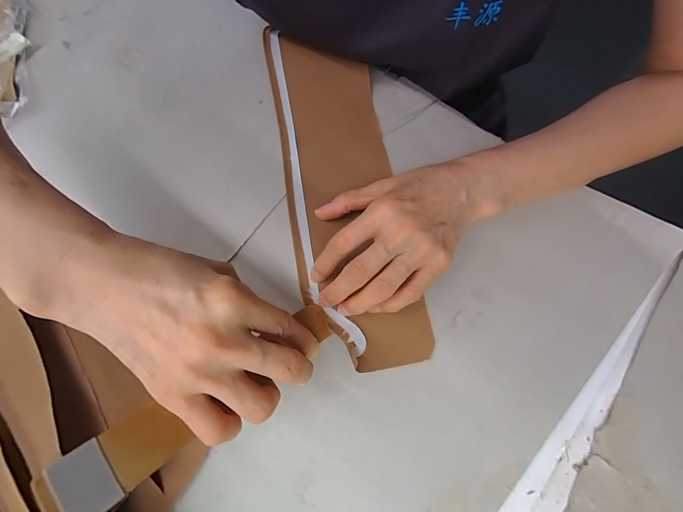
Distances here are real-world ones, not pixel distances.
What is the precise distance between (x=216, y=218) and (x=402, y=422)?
23.1 centimetres

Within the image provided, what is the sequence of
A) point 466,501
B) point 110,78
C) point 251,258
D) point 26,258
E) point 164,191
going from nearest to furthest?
point 26,258
point 466,501
point 251,258
point 164,191
point 110,78

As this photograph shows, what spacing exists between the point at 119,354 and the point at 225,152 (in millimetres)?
222

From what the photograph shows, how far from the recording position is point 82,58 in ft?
1.173

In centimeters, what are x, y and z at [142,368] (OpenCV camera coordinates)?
(-10.2, 5.8, 15.4)

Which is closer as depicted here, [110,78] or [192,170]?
[192,170]

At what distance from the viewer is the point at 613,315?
230 millimetres

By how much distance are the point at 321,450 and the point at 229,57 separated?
15.84 inches

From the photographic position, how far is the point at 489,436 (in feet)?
0.686

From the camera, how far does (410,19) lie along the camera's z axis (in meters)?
0.244

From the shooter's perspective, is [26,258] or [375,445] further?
[375,445]

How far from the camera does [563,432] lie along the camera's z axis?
0.207 metres

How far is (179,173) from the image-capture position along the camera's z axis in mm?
300

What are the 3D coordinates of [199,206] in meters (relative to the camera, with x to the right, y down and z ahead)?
(-0.135, -0.047, 0.286)

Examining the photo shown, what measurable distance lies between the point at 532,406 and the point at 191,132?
0.391 meters

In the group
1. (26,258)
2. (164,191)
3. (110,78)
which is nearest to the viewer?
(26,258)

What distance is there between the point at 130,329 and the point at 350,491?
17.3cm

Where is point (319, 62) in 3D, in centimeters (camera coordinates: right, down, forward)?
(-2.3, -19.5, 30.3)

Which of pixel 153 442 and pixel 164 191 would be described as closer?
pixel 153 442

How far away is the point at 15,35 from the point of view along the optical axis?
35.5cm

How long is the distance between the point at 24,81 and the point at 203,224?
0.302m

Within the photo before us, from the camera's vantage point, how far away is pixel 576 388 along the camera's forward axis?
0.701 feet

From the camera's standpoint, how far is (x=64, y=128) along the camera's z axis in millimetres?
327
